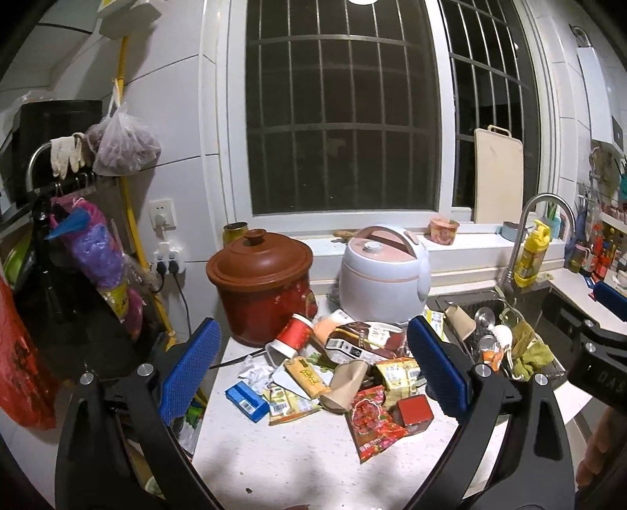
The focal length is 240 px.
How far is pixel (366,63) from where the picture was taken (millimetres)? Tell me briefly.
The distance from the camera to pixel (366,63) is 670 mm.
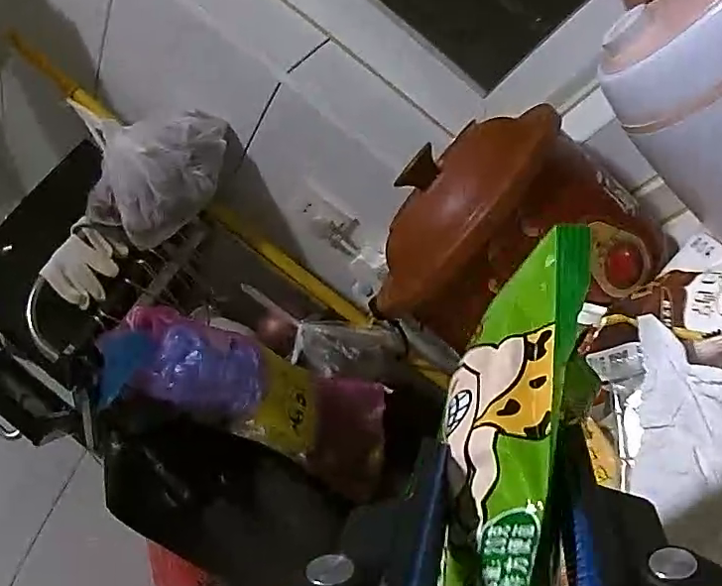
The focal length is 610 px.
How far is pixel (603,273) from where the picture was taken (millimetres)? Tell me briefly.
The distance from the camera to pixel (603,273) is 440 mm.
